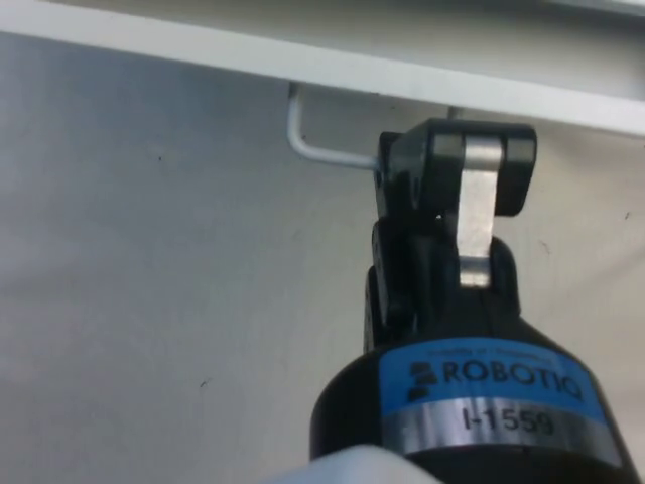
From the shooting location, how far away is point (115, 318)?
58.8cm

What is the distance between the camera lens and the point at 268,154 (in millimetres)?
546

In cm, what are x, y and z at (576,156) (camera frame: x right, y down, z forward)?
(22.3, -8.5, 54.5)

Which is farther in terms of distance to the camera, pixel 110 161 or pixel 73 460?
pixel 73 460

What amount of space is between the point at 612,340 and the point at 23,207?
562 millimetres

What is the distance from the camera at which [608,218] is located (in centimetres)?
56.0

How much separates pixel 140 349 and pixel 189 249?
11.3 cm

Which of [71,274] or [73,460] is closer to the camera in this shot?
[71,274]

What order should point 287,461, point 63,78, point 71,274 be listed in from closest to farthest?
point 63,78, point 71,274, point 287,461

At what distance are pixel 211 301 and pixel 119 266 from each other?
0.090m

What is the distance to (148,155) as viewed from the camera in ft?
1.794

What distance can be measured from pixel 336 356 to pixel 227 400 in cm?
11.8

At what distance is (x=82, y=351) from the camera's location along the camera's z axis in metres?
0.597

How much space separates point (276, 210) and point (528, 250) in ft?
0.772

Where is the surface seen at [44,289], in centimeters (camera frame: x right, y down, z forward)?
(-26.3, 3.5, 58.0)

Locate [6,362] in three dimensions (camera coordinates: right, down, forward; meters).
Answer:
(-0.308, 0.106, 0.600)

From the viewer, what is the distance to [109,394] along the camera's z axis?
0.609 m

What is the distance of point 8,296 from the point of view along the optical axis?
582mm

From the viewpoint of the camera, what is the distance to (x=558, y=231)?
56.4 cm

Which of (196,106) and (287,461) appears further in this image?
(287,461)

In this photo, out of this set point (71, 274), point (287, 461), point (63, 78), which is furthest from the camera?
point (287, 461)

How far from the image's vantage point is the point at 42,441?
0.623 m

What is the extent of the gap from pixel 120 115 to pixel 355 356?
309mm
